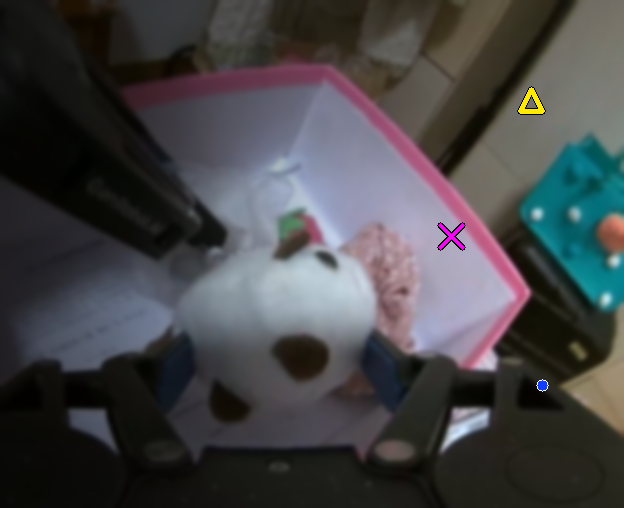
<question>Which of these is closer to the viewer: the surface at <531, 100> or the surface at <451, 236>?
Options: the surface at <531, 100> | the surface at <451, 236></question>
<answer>the surface at <451, 236></answer>
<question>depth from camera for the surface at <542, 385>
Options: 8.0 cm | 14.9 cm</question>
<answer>8.0 cm</answer>
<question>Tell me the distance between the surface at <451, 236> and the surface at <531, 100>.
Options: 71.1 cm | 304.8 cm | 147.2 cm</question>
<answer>71.1 cm</answer>
